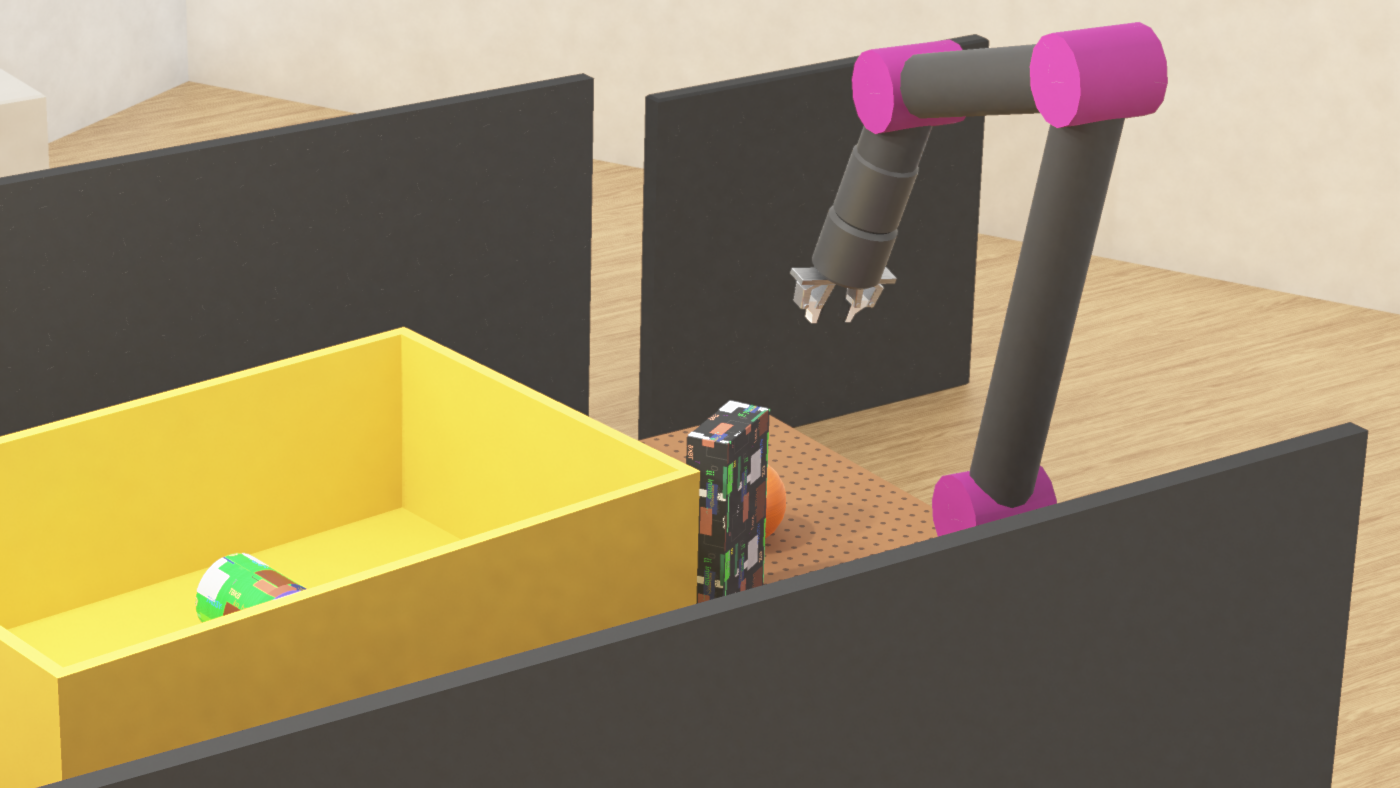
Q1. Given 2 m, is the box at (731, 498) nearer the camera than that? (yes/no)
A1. no

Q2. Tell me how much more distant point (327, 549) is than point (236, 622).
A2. 0.51 m

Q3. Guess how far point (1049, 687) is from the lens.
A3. 2.70 m

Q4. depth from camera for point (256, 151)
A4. 3.44 m

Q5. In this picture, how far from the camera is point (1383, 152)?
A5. 6.09 m

